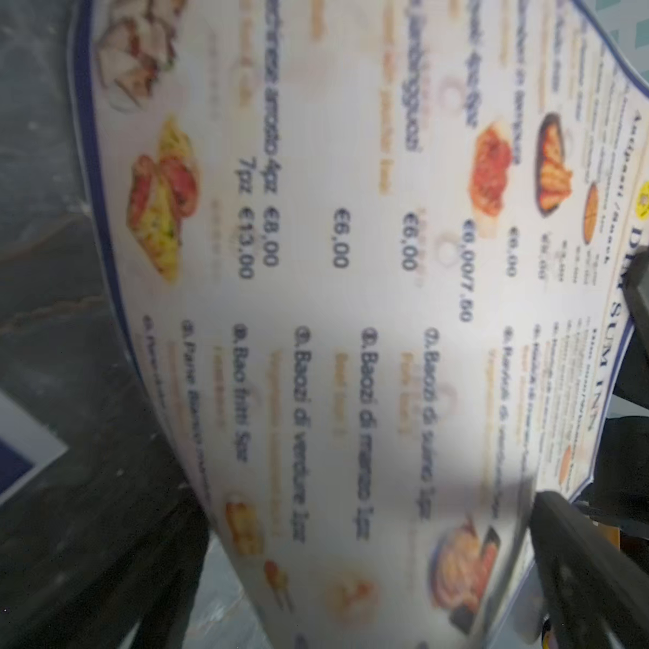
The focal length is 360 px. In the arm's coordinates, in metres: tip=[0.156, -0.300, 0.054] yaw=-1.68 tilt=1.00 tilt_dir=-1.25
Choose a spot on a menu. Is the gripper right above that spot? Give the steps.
Menu: at (379, 181)
Going straight down, the gripper lands at: (365, 520)
Error right in the picture ~ -0.020 m (measured parallel to the ground, though from here the point appears right of the landing spot)
Error up in the picture ~ 0.074 m
Picture right, in the arm's axes = (cos(yaw), sin(yaw)) = (cos(-1.68), sin(-1.68)) = (-0.109, -0.994)
Picture up, in the arm's axes = (-sin(yaw), cos(yaw)) = (0.994, -0.109)
Move = error right * picture right + error up * picture up = -0.020 * (-0.109, -0.994) + 0.074 * (0.994, -0.109) = (0.076, 0.012) m
New position = tip + move = (0.156, -0.300) + (0.076, 0.012) = (0.232, -0.288) m
Distance to move = sqrt(0.076**2 + 0.012**2) = 0.077 m
Lined up (within 0.02 m)? 0.077 >= 0.02, so no
